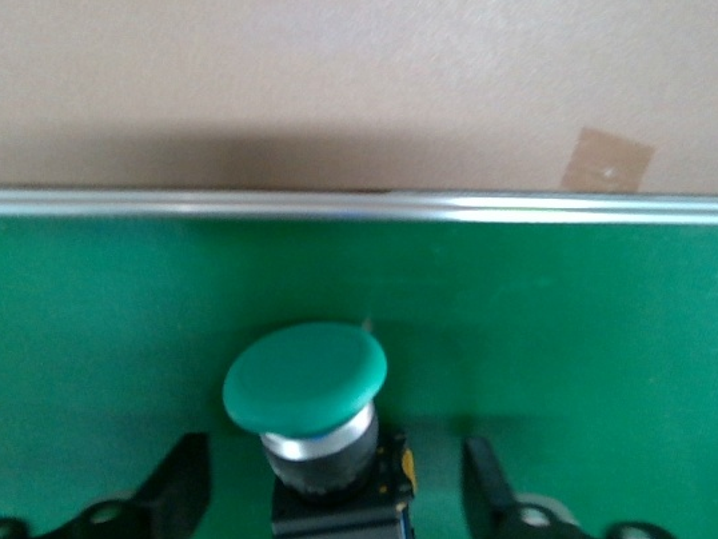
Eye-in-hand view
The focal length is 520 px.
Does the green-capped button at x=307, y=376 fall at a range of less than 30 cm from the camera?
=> Yes
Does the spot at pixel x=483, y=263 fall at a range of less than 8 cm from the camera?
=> No
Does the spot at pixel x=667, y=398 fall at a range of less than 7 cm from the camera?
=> No
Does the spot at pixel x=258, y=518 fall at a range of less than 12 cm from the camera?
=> No
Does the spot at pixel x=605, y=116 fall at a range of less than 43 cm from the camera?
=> Yes
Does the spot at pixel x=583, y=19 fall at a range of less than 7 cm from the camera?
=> No
